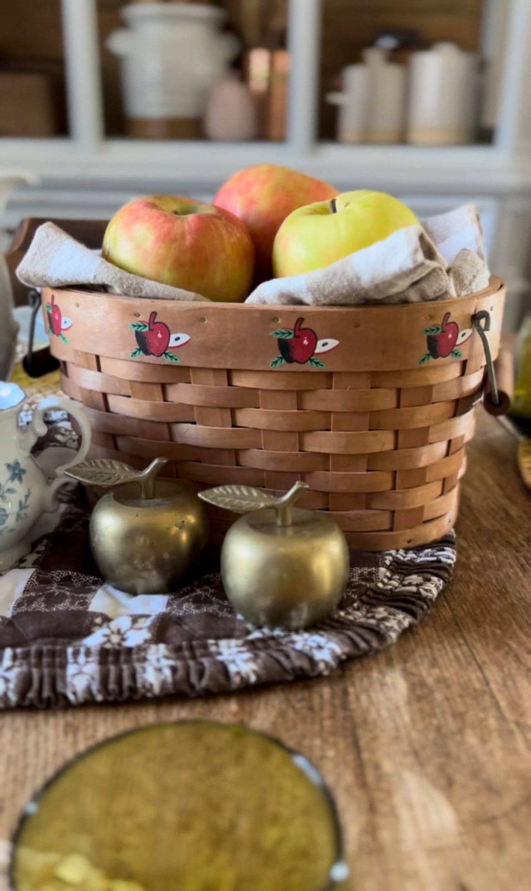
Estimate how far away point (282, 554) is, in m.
0.368
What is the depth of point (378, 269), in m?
0.395
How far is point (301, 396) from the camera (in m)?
0.432
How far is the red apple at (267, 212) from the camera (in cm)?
52.2
